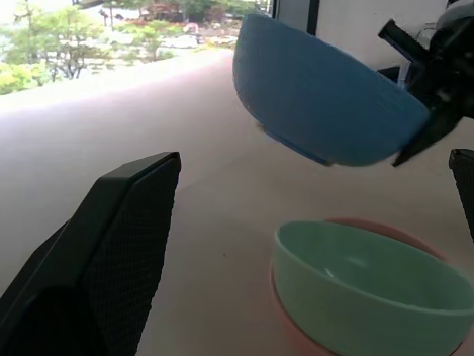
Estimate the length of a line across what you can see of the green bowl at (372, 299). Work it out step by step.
Physical size ≈ 11.5 cm
Edges: (273, 261), (466, 336)
Size in pixels = sqrt((466 - 273)^2 + (336 - 261)^2) = 207 px
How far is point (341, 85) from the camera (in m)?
0.19
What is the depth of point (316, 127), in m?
0.20
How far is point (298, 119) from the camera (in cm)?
20.4
